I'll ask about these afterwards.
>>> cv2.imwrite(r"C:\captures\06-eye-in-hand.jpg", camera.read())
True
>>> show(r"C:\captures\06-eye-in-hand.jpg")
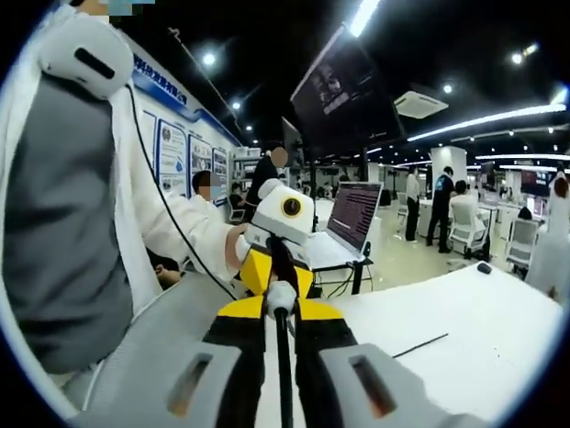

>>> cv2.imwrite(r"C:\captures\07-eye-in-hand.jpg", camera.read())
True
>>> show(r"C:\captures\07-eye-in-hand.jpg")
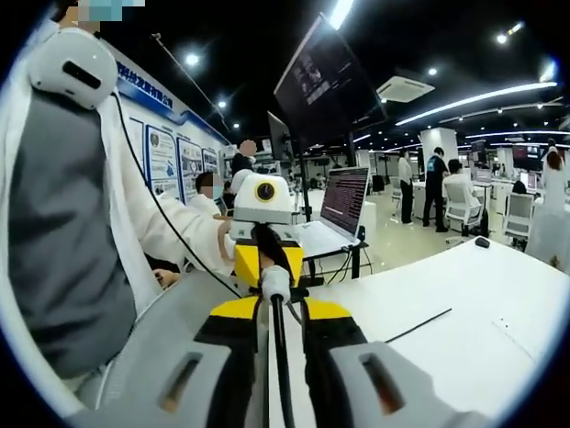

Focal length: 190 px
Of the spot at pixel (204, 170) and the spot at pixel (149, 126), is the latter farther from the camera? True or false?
false

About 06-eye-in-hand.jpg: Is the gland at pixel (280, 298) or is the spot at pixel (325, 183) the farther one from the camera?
Probably the spot at pixel (325, 183).

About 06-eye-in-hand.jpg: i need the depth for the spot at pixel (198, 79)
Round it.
Its depth is about 2.3 m.

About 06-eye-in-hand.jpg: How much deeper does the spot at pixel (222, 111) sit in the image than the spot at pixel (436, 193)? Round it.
About 0.8 m.

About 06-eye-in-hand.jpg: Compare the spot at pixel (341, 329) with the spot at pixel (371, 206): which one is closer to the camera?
The spot at pixel (341, 329), by the look of it.

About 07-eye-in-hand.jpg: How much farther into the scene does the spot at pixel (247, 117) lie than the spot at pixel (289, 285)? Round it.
The spot at pixel (247, 117) is 4.1 m farther back.

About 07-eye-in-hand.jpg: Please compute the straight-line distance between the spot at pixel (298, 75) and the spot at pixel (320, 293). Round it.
About 0.8 m, straight-line.

